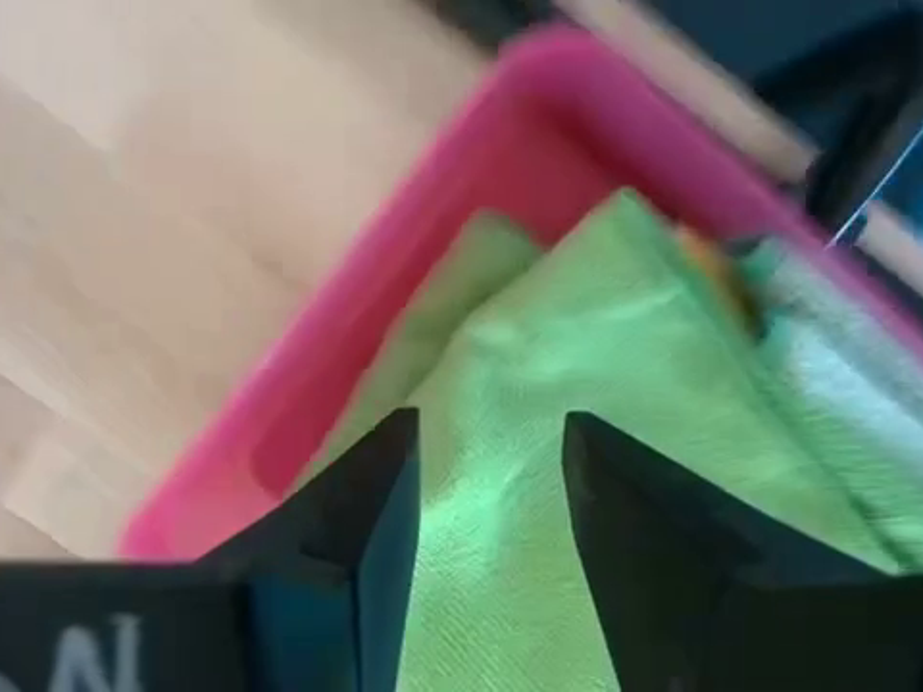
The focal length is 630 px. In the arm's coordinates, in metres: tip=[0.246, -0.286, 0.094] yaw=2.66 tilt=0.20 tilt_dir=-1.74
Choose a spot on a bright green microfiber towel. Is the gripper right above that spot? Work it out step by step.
Bright green microfiber towel: at (593, 385)
Where the gripper would land: (487, 380)
Error right in the picture ~ 0.028 m
Error up in the picture ~ -0.001 m
Picture right, in the arm's axes = (cos(yaw), sin(yaw)) = (cos(2.66), sin(2.66)) = (-0.886, 0.463)
Picture up, in the arm's axes = (-sin(yaw), cos(yaw)) = (-0.463, -0.886)
Move = error right * picture right + error up * picture up = 0.028 * (-0.886, 0.463) + (-0.001) * (-0.463, -0.886) = (-0.024, 0.014) m
Target = tip + move = (0.246, -0.286) + (-0.024, 0.014) = (0.222, -0.272) m
Length of the move = sqrt((-0.024)**2 + 0.014**2) = 0.028 m
Lined up (within 0.02 m)? 0.028 >= 0.02, so no
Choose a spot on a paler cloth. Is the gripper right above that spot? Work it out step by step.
Paler cloth: at (862, 416)
Where the gripper would land: (487, 380)
Error right in the picture ~ 0.087 m
Error up in the picture ~ -0.005 m
Picture right, in the arm's axes = (cos(yaw), sin(yaw)) = (cos(2.66), sin(2.66)) = (-0.886, 0.463)
Picture up, in the arm's axes = (-sin(yaw), cos(yaw)) = (-0.463, -0.886)
Move = error right * picture right + error up * picture up = 0.087 * (-0.886, 0.463) + (-0.005) * (-0.463, -0.886) = (-0.075, 0.045) m
Target = tip + move = (0.246, -0.286) + (-0.075, 0.045) = (0.171, -0.241) m
Length of the move = sqrt((-0.075)**2 + 0.045**2) = 0.087 m
Lined up (within 0.02 m)? 0.087 >= 0.02, so no
